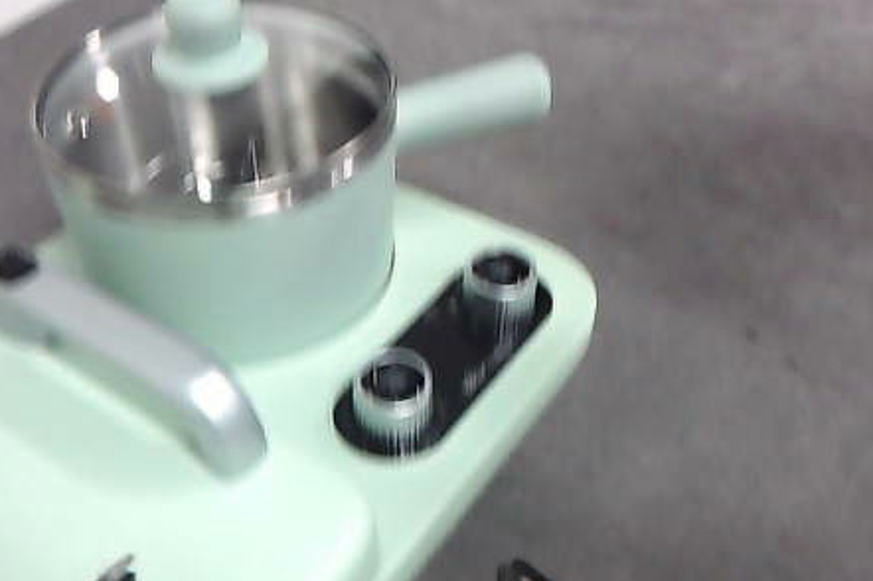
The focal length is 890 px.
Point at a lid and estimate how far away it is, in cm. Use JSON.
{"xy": [196, 91], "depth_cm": 37.2}
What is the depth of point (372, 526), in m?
0.316
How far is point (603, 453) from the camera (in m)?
0.429
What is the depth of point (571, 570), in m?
0.388
